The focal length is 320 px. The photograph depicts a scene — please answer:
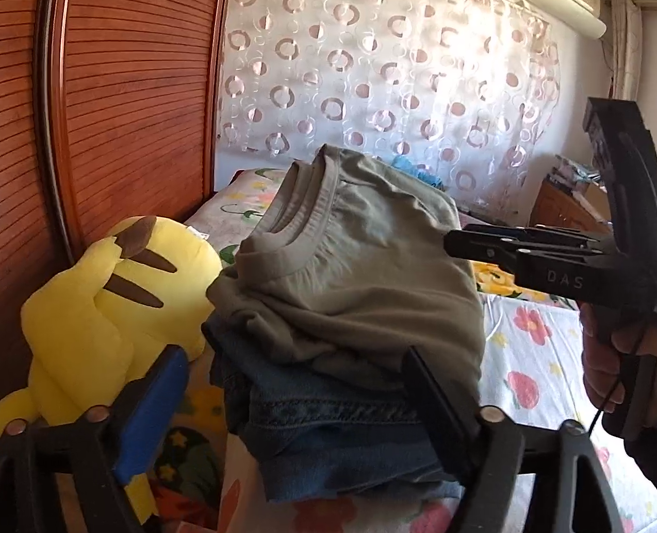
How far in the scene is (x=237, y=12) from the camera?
1502 mm

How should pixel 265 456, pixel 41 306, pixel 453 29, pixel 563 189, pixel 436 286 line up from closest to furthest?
1. pixel 265 456
2. pixel 436 286
3. pixel 41 306
4. pixel 453 29
5. pixel 563 189

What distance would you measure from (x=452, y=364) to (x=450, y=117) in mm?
2129

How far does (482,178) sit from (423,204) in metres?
2.078

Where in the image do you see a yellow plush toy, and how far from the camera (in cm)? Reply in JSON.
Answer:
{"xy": [96, 314], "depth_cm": 31.8}

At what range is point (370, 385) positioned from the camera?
0.138 m

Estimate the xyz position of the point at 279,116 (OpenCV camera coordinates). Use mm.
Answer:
(-302, -993, 1921)

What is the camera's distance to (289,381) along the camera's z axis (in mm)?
130

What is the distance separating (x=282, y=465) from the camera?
0.112 m

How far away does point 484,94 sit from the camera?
1708 mm

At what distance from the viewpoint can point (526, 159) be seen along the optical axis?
1.874 meters

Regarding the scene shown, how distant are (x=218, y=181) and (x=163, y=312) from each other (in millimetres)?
1987

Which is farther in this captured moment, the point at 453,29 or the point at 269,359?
the point at 453,29

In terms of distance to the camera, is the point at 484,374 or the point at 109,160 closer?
the point at 484,374

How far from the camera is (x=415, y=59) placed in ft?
5.431

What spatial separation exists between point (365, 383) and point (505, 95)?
228.4 cm

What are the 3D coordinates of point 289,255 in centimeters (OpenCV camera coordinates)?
(-2.0, -0.5, 16.0)

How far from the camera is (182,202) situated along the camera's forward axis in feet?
3.297
